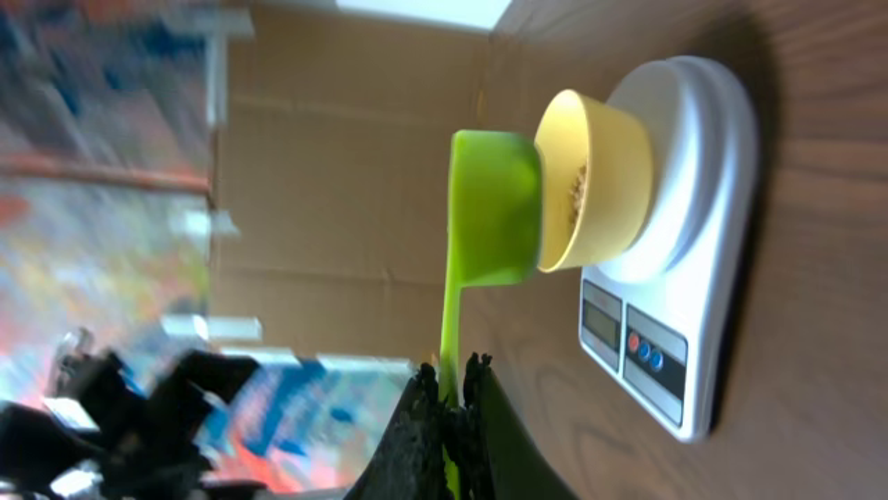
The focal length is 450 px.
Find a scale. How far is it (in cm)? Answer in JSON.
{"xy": [655, 293], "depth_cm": 27.5}
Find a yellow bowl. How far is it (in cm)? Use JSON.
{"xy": [590, 136], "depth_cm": 24.3}
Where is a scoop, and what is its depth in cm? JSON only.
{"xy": [494, 206], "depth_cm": 11.1}
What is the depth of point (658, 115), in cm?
25.8
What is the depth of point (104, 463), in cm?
35.5
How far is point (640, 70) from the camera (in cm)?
28.5
